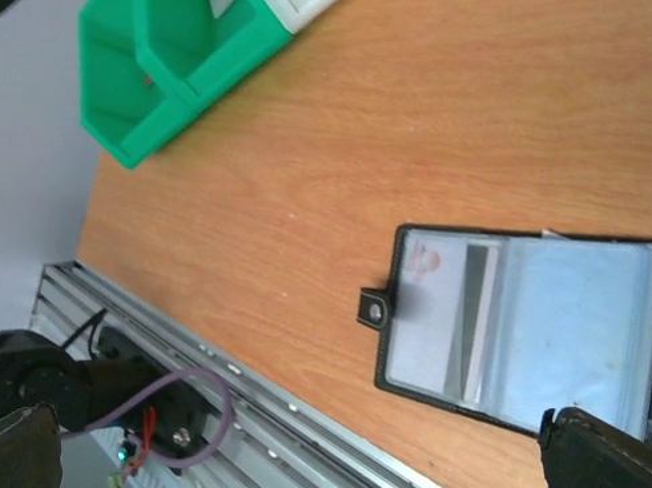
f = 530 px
With respect to the fingers, the card holder at (463, 326) is located on the right.
The remaining forward travel before the fingers are even with the card holder at (463, 326) is 0.17 meters.
